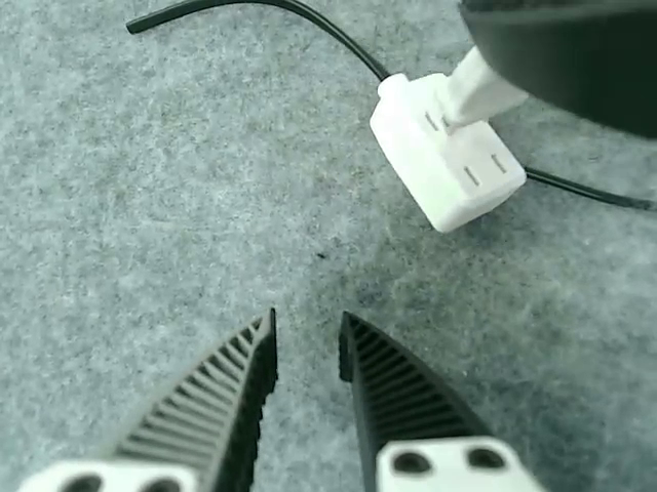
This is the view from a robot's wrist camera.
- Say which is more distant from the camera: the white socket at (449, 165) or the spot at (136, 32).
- That's the spot at (136, 32).
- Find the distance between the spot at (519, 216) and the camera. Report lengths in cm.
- 16.0 cm from the camera.
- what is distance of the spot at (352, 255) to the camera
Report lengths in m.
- 0.164 m from the camera.
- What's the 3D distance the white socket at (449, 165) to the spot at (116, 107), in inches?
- Roughly 5.5 in.
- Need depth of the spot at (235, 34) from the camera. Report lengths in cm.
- Roughly 19.5 cm from the viewpoint.
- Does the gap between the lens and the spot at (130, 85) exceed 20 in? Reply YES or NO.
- NO.
